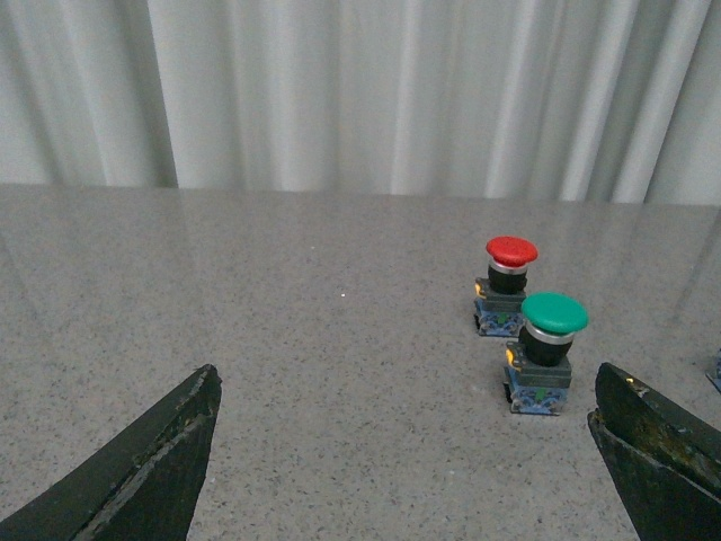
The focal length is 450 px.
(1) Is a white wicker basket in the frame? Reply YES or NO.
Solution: NO
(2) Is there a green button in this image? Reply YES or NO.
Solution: YES
